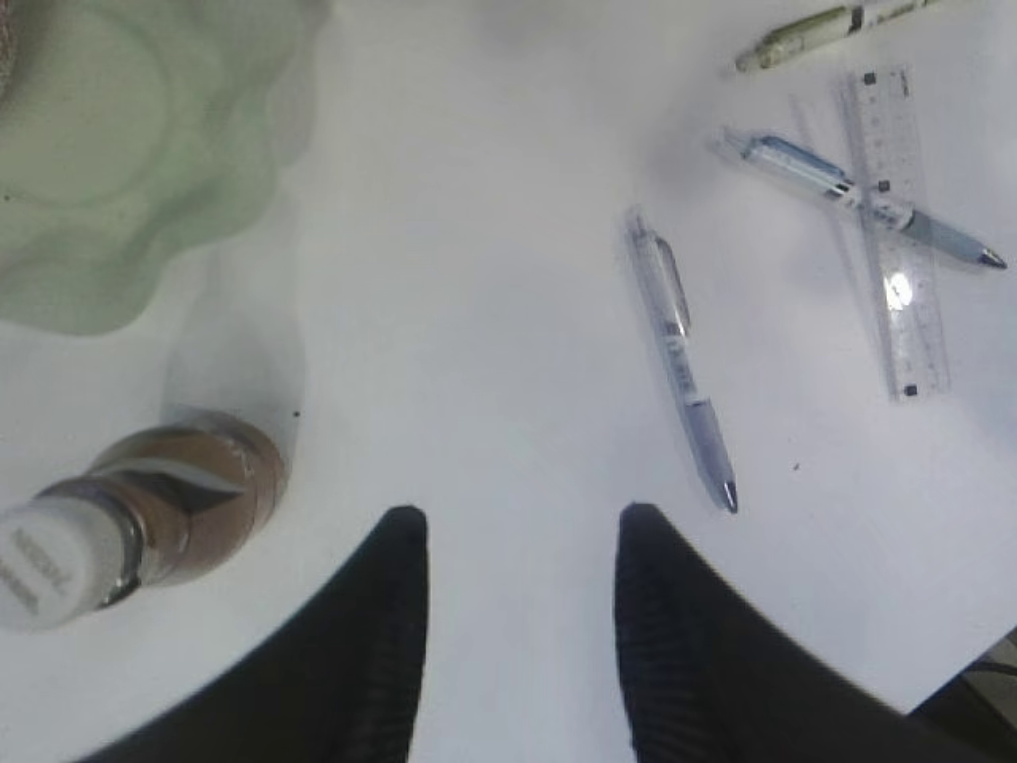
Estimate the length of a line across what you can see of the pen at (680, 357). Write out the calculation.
Real size ≈ 14.0 cm
Edges: (639, 212), (721, 499)
Apparent size = √((721 − 639)² + (499 − 212)²) = 298 px
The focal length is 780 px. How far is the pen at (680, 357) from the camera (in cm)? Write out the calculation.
Depth = focal length × real size ÷ apparent size = 780 × 14.0 ÷ 298 = 36.6 cm
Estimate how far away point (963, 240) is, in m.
0.376
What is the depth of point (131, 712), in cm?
34.8
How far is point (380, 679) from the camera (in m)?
0.086
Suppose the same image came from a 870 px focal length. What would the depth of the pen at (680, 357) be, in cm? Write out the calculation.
Depth = focal length × real size ÷ apparent size = 870 × 14.0 ÷ 298 = 40.9 cm
